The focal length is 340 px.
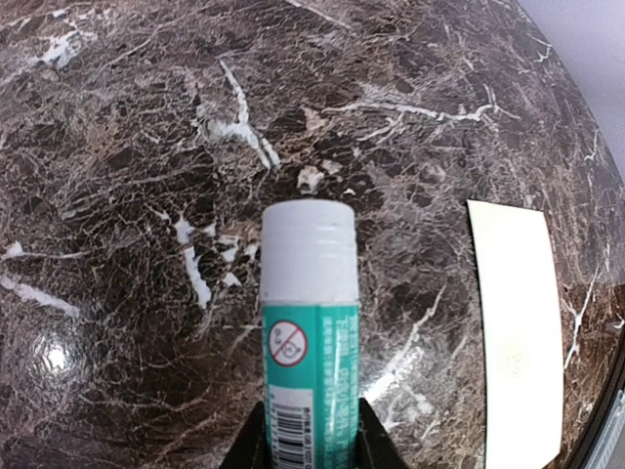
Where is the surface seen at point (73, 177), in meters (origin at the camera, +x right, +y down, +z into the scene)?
(-0.102, -0.026, 0.123)

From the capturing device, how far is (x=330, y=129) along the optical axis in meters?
0.18

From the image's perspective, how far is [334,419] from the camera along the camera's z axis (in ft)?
0.22

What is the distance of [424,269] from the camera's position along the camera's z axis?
17.8cm

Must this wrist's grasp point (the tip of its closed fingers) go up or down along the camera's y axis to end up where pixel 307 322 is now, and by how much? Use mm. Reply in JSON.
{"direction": "up", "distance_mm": 36}

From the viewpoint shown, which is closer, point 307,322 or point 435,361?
point 307,322

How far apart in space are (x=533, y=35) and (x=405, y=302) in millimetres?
539

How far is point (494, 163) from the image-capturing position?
0.23 metres

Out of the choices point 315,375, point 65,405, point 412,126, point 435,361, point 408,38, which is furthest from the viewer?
point 408,38

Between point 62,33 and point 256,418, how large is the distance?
212 mm

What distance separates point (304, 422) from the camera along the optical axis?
0.215 ft

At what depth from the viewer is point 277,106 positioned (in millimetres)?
169

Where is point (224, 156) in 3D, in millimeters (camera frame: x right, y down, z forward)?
(-38, -37, 151)

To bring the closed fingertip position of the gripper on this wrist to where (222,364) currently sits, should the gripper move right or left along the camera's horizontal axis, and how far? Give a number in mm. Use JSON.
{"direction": "left", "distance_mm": 36}

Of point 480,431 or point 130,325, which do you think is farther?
point 480,431

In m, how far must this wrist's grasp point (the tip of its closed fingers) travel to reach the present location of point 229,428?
0.05

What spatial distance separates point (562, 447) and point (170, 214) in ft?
1.19

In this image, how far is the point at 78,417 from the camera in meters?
0.10

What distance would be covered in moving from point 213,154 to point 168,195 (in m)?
0.03

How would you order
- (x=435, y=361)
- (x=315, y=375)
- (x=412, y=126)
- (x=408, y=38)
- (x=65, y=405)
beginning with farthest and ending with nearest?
(x=408, y=38) → (x=412, y=126) → (x=435, y=361) → (x=65, y=405) → (x=315, y=375)

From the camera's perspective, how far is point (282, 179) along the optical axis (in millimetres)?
159

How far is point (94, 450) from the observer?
9.9 centimetres

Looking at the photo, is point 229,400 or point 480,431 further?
point 480,431

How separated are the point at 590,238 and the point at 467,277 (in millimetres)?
246

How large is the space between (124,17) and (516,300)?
313 millimetres

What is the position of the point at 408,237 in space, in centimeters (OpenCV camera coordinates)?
(5.7, 0.1, 17.9)

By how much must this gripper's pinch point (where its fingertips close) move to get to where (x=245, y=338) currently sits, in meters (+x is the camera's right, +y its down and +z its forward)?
(-0.027, -0.011, 0.043)
